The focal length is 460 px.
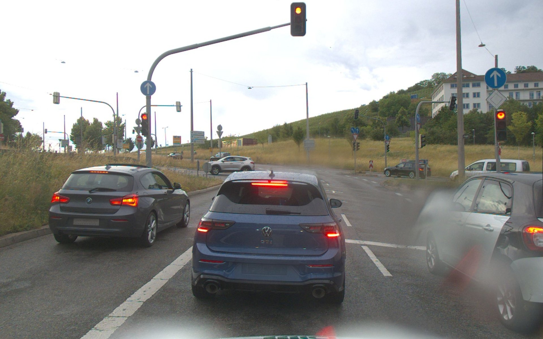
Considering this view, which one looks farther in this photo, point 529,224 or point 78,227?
point 78,227

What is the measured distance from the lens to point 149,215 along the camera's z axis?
822cm

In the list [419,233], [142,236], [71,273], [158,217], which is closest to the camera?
[71,273]

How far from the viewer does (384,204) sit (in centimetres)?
1906

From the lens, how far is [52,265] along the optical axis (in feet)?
22.9

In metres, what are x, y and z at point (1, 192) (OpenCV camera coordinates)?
(-5.51, 0.49, 9.17)

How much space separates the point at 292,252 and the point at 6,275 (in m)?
4.04

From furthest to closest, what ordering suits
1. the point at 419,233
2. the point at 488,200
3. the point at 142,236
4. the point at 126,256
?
the point at 419,233
the point at 142,236
the point at 126,256
the point at 488,200

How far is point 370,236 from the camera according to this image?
10.7 m

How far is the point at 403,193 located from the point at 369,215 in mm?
10257

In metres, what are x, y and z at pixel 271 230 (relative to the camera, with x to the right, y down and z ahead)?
(-0.04, 0.62, 4.68)

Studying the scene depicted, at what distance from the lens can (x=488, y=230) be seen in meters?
5.22

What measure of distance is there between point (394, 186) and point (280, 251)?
77.5 feet

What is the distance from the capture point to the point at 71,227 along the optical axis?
25.7 feet

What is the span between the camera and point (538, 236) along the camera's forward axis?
437 centimetres

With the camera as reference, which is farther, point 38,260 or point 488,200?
point 38,260

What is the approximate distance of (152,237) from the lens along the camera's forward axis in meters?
8.15

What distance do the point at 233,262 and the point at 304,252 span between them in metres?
0.74

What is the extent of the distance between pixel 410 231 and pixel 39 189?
29.2ft

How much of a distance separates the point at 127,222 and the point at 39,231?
261 centimetres

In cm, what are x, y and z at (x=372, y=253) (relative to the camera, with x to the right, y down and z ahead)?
(176, 152, 835)

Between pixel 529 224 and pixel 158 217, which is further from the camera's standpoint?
pixel 158 217

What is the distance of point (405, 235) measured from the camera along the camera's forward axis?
1091 cm
